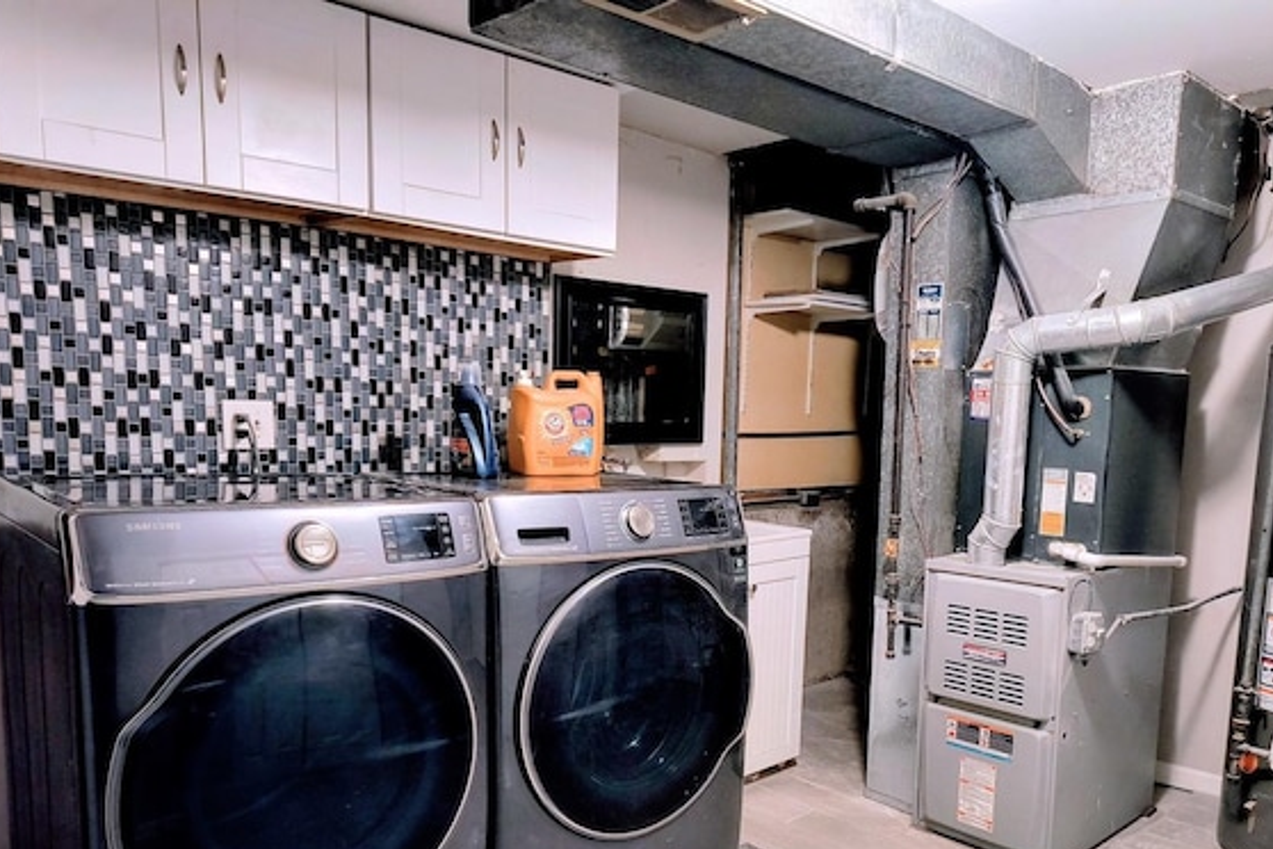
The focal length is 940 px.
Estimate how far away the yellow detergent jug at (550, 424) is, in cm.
271.9
